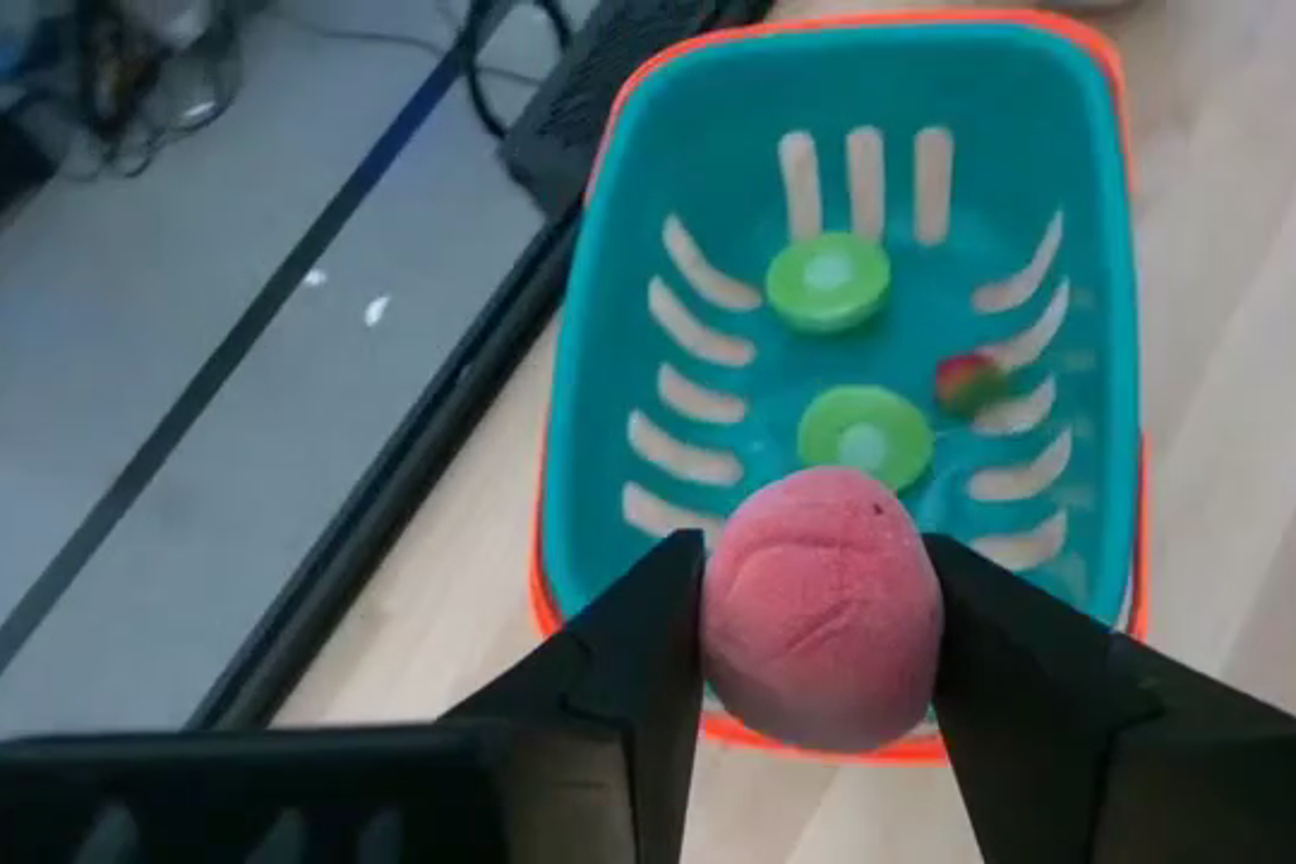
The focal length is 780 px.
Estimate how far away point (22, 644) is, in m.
1.40
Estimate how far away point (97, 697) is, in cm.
133.0
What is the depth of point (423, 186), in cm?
151.9
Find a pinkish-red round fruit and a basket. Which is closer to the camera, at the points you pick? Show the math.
Pinkish-red round fruit: at (822, 608), depth: about 8.6 cm
Basket: at (699, 289), depth: about 31.4 cm
Depths: 8.6 < 31.4
Answer: pinkish-red round fruit
